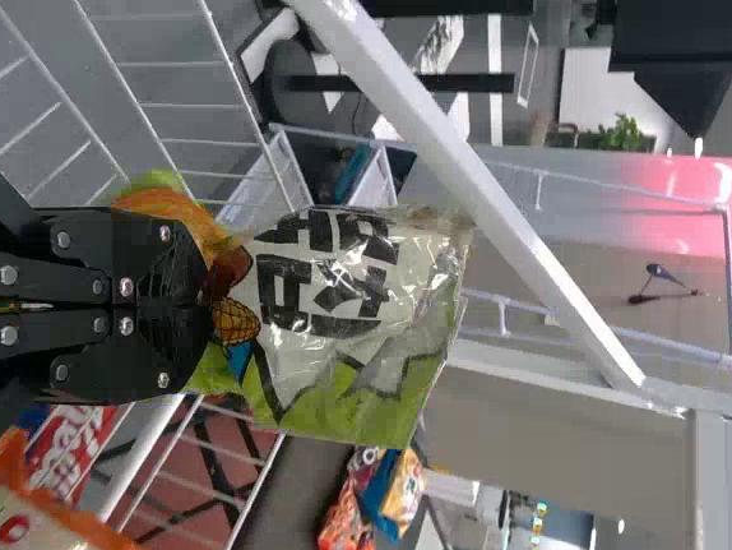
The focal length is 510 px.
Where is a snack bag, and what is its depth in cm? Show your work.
Pixel: (399, 503)
Endpoints: (394, 520), (416, 454)
Size in pixels = sqrt((416 - 394)**2 + (520 - 454)**2) = 70 px
Real size ~ 17.1 cm
Depth = focal length * real size / size in pixels = 510 * 17.1 / 70 = 124.6 cm
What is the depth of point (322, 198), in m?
2.292
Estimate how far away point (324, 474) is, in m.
1.076
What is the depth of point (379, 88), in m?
0.204
